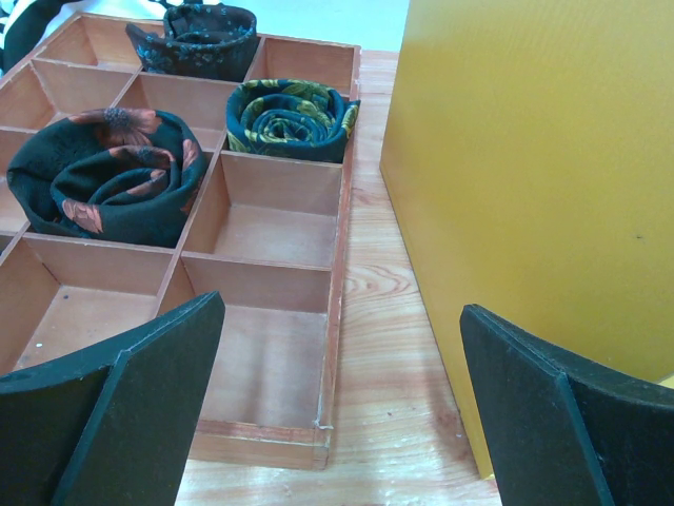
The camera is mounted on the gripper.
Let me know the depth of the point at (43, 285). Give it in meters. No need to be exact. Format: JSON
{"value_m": 0.24}
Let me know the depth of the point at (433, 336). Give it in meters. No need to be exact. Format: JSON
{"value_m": 0.25}
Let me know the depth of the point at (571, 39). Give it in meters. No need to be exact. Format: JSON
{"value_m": 0.12}
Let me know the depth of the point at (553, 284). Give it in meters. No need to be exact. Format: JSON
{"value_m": 0.14}
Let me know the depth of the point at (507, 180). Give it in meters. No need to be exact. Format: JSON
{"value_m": 0.16}
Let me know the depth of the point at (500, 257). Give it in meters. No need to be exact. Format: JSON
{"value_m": 0.17}
